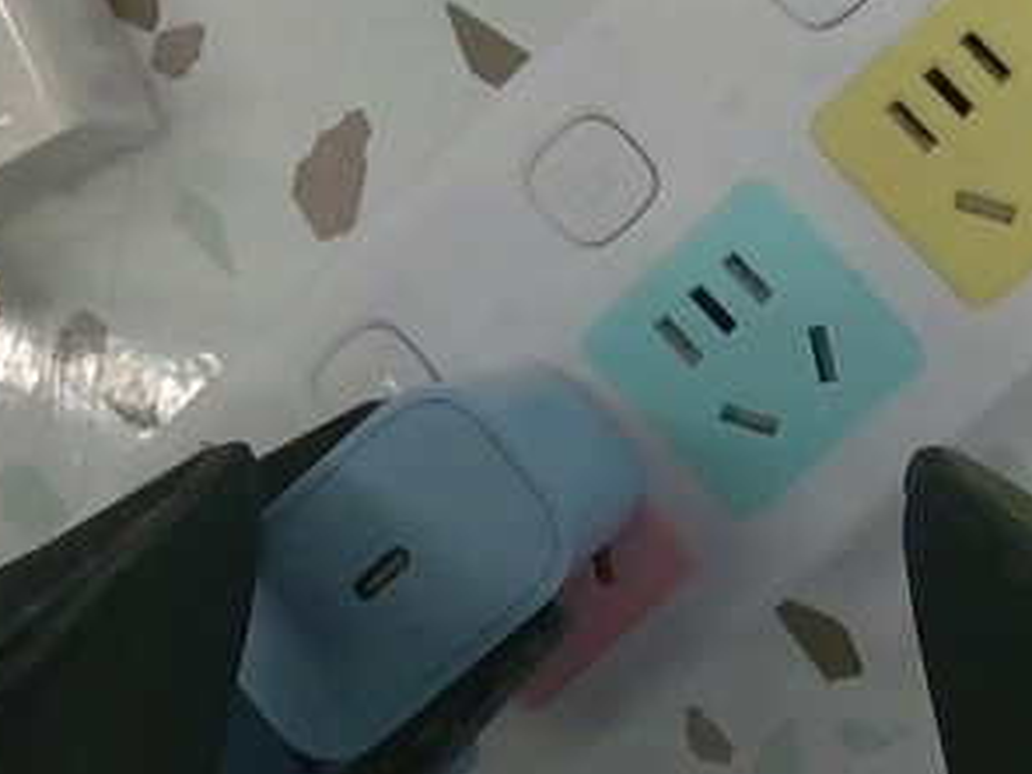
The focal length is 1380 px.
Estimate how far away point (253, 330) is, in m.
0.227
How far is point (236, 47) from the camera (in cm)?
22.3
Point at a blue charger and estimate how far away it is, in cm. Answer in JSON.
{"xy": [467, 499], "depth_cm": 14.7}
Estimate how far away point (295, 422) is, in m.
0.200
